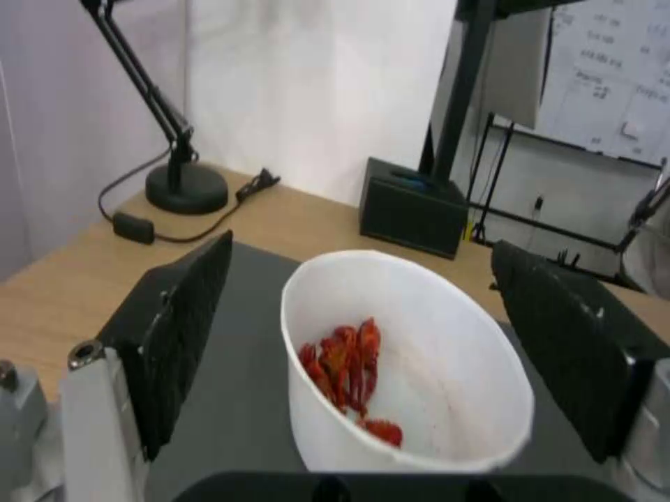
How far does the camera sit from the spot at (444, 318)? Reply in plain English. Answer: It's about 39.3cm away.
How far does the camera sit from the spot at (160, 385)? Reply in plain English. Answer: It's about 8.4cm away.
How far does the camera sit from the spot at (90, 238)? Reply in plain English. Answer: It's about 47.9cm away.
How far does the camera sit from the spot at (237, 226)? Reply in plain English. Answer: It's about 60.6cm away.
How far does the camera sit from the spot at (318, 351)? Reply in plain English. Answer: It's about 37.1cm away.
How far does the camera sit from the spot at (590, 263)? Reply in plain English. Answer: It's about 300.6cm away.
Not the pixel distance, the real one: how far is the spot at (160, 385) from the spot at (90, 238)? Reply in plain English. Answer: Roughly 50.0cm.
